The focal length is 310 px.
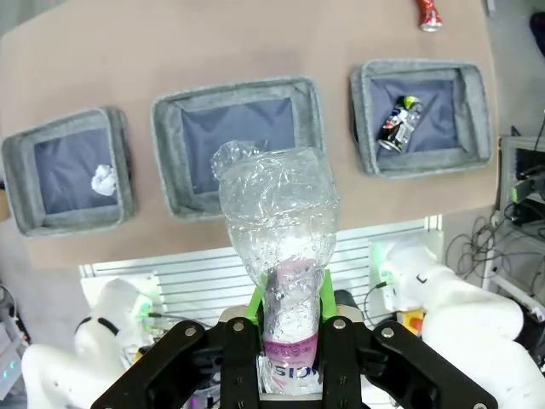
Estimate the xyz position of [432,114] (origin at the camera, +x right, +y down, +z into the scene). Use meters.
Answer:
(0.338, -0.206, 0.584)

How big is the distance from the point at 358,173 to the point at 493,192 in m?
0.397

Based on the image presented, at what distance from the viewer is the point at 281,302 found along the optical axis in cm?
11.0

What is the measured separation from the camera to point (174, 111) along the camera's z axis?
0.532 meters

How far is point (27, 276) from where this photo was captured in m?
1.520

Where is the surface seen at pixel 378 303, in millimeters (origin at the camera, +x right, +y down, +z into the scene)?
(307, 278, 856)

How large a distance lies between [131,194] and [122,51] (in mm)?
290

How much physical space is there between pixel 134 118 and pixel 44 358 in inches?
19.93

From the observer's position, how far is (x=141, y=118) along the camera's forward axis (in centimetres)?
54.3

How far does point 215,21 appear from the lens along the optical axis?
50.8 cm

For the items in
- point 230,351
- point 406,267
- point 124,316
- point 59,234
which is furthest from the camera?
point 406,267

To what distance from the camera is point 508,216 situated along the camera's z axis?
1612 millimetres

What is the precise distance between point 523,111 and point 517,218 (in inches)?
28.91

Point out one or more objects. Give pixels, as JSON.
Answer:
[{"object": "bottle", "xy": [277, 214]}]

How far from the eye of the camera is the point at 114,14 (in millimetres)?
477

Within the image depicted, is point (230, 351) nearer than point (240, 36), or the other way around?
point (230, 351)

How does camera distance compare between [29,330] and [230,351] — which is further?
[29,330]

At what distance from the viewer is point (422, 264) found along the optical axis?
0.701 metres
